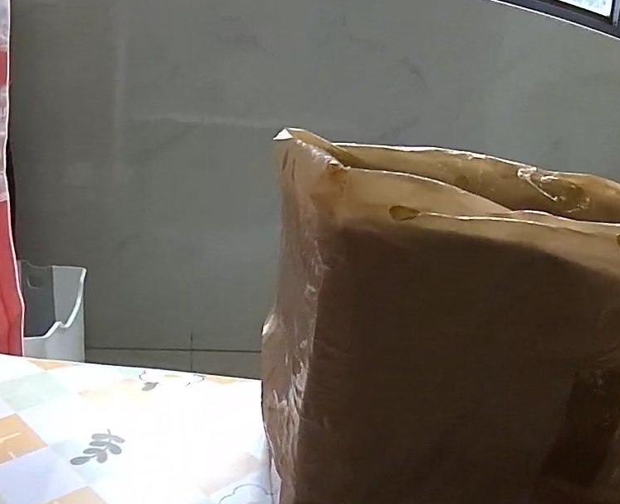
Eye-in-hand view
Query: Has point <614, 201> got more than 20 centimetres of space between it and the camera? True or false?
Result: true
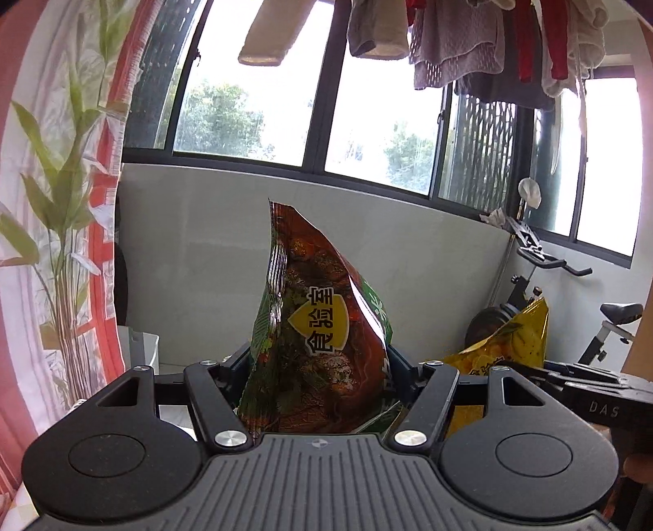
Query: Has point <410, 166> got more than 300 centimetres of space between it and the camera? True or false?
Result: false
